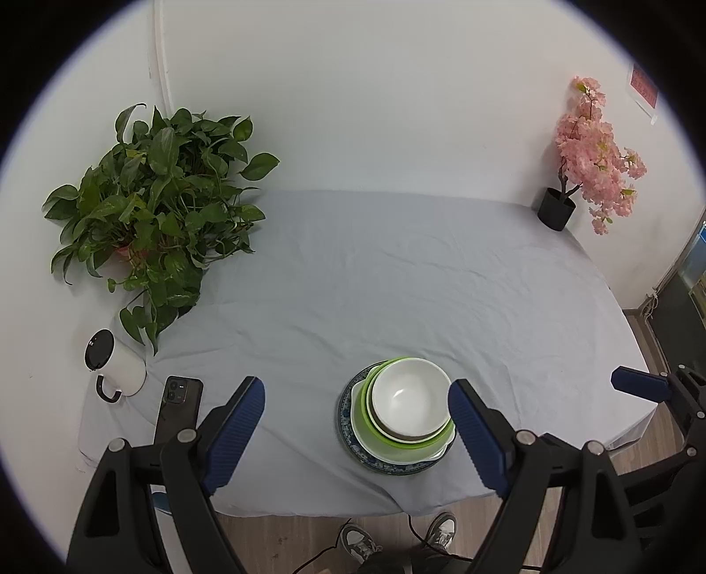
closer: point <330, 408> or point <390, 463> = point <390, 463>
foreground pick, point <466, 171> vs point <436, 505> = point <436, 505>
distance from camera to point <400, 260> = 55.1 centimeters
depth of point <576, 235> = 78.6 centimeters
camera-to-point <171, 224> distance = 35.2 centimeters
